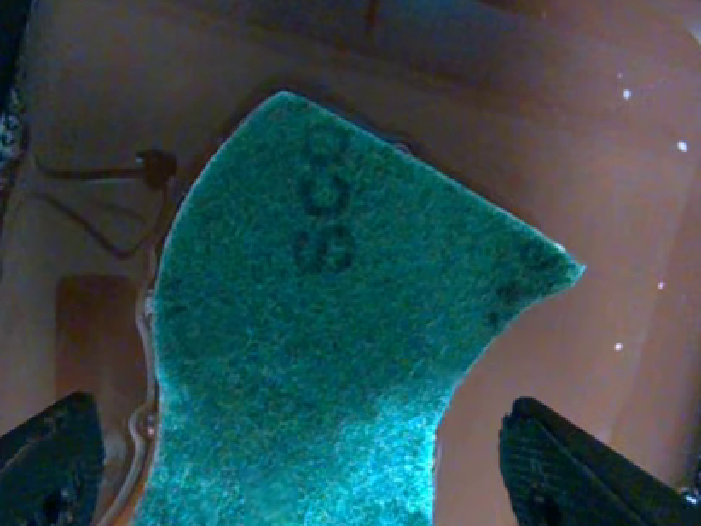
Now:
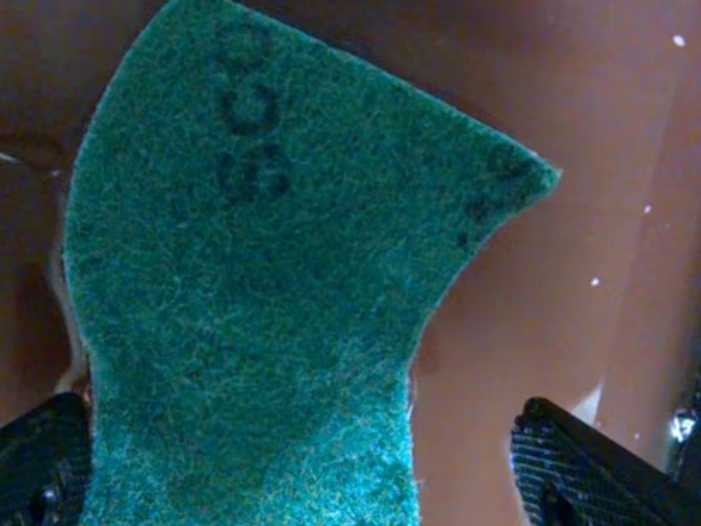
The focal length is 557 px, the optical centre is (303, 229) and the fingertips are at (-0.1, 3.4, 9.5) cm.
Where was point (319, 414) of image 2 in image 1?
[356, 460]
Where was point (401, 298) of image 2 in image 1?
[436, 364]
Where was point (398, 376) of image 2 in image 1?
[426, 433]
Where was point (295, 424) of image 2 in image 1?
[335, 468]
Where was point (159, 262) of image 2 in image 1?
[235, 315]
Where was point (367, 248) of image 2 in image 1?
[412, 319]
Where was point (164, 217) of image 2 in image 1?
[244, 278]
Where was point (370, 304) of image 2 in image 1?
[410, 368]
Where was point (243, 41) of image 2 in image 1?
[325, 140]
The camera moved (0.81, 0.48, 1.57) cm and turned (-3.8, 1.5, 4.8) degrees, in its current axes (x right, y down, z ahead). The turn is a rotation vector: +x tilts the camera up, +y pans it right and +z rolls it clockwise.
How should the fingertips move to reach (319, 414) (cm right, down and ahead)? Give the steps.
Same point in image 1: (356, 460)
Lens distortion: small
With the camera's turn undone = (356, 460) rotated by (3.8, -1.5, -4.8) degrees = (357, 413)
Disparity in x = 357 − 319 = 38 px
Pixels from centre = 357 − 303 = 54 px
Depth = (focal length × move right − pixels from centre × move ahead) / disparity = (557 × 0.81 − 54 × 1.57) / 38 = (451.17 − 84.78) / 38 = 366.39 / 38 = 9.6 cm
Right of the camera = (x − centre x) × depth / focal length = (319 − 303) × 9.6 / 557 = 0.3 cm
Down from the camera = (y − centre y) × depth / focal length = (414 − 229) × 9.6 / 557 = 3.2 cm
Offset = (right, down, depth) − fingertips = (0.3, 3.2, 9.6) − (-0.1, 3.4, 9.5) = (0.4, -0.2, 0.1) cm
Is that point where the fingertips would close? yes
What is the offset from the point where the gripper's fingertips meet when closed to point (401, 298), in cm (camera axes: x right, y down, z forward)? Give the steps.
Same point in image 1: (436, 364)
Lens distortion: small
With the camera's turn undone = (436, 364) rotated by (3.8, -1.5, -4.8) degrees = (428, 314)
Disparity in x = 428 − 401 = 27 px
Pixels from centre = 428 − 303 = 125 px
Depth = (focal length × move right − pixels from centre × move ahead) / disparity = (557 × 0.81 − 125 × 1.57) / 27 = (451.17 − 196.25) / 27 = 254.92 / 27 = 9.4 cm
Right of the camera = (x − centre x) × depth / focal length = (401 − 303) × 9.4 / 557 = 1.7 cm
Down from the camera = (y − centre y) × depth / focal length = (298 − 229) × 9.4 / 557 = 1.2 cm
Offset = (right, down, depth) − fingertips = (1.7, 1.2, 9.4) − (-0.1, 3.4, 9.5) = (1.8, -2.2, -0.1) cm
Is that point where the fingertips would close? no
